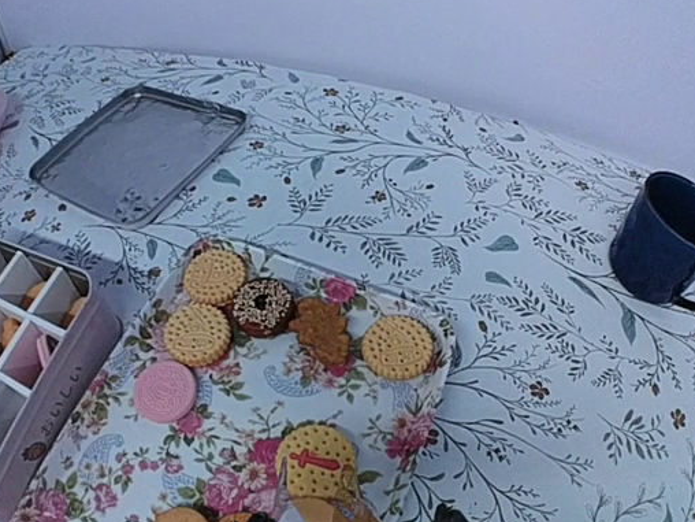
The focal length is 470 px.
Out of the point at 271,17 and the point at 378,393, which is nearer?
the point at 378,393

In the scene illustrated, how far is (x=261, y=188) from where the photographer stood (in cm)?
41.3

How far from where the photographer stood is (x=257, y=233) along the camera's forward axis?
380 mm

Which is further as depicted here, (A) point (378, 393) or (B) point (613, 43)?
(B) point (613, 43)

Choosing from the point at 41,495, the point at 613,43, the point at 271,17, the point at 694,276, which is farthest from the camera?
the point at 271,17

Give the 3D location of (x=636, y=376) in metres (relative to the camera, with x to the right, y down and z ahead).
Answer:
(0.227, 0.087, 0.309)

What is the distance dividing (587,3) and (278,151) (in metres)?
0.358

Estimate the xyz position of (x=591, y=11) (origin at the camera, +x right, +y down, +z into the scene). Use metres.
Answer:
(0.253, -0.263, 0.394)

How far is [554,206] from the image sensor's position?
0.419 metres

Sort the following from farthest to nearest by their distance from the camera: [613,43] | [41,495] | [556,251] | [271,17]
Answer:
[271,17]
[613,43]
[556,251]
[41,495]

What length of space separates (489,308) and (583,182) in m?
0.213

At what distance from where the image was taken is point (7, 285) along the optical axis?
284 millimetres

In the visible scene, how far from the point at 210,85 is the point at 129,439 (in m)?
0.422

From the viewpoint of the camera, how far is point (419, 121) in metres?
0.490

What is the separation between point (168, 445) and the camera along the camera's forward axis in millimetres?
263

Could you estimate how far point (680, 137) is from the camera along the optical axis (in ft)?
1.478

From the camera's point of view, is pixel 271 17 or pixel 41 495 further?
pixel 271 17

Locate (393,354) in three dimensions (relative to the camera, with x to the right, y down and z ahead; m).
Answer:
(0.030, 0.061, 0.301)

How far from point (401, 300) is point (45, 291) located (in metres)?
0.252

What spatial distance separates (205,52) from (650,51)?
21.87 inches

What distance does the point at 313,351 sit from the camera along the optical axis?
11.95 inches

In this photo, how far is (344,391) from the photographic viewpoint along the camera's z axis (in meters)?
0.294

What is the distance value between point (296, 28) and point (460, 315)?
1.317 ft
